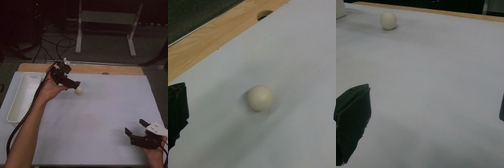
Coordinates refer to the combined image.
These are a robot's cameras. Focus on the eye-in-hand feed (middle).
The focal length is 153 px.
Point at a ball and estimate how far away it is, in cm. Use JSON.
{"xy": [260, 98], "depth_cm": 21.9}
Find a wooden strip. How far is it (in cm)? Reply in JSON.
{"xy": [179, 59], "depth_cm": 32.8}
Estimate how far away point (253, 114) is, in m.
0.246
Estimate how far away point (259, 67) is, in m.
0.283
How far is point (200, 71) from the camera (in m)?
0.286
